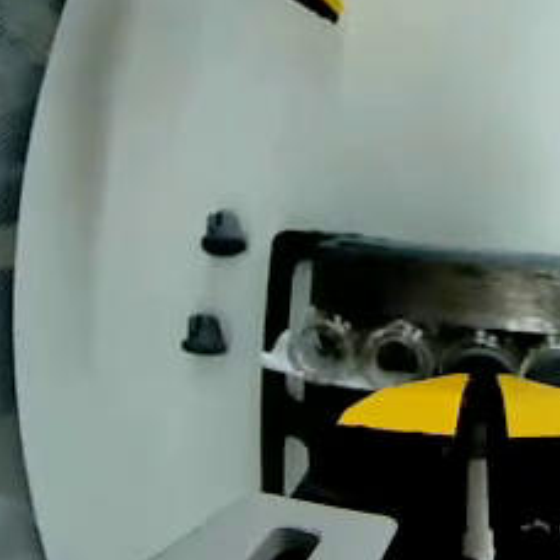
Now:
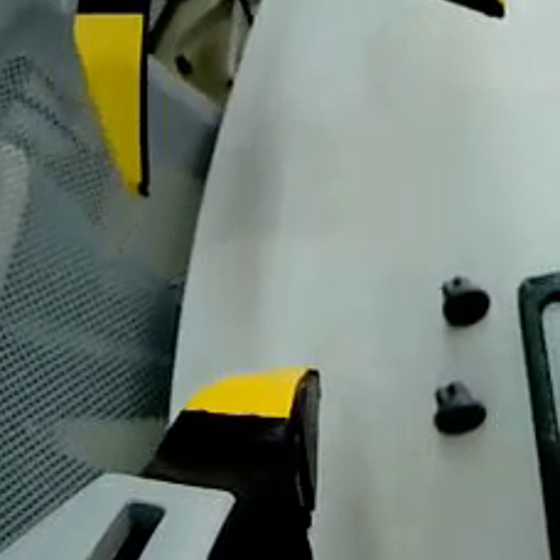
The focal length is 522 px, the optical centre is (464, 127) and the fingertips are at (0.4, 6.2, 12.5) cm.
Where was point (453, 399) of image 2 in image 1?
[195, 334]
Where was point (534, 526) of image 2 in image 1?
[249, 448]
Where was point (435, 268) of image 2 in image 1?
[213, 197]
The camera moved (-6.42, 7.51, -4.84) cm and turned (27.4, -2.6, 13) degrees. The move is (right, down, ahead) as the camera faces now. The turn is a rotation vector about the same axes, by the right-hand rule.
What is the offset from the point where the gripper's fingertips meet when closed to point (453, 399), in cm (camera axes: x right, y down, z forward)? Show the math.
Same point in image 1: (195, 334)
Lens distortion: too large to triangulate
Depth by eye ~ 16.2 cm
Right of the camera ~ -0.4 cm
Down from the camera ~ 9.3 cm
From the fingertips = (right, down, depth) - fingertips = (-0.4, 9.3, 16.2) - (0.4, 6.2, 12.5) = (-0.8, 3.1, 3.7) cm
If I closed now, would that point be between the fingertips? no
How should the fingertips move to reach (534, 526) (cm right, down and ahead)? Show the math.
Same point in image 1: (249, 448)
Lens distortion: too large to triangulate
Depth by eye ~ 13.7 cm
Right of the camera ~ 2.3 cm
Down from the camera ~ 13.4 cm
From the fingertips = (right, down, depth) - fingertips = (2.3, 13.4, 13.7) - (0.4, 6.2, 12.5) = (1.9, 7.2, 1.2) cm
If I closed now, would that point be between the fingertips? no
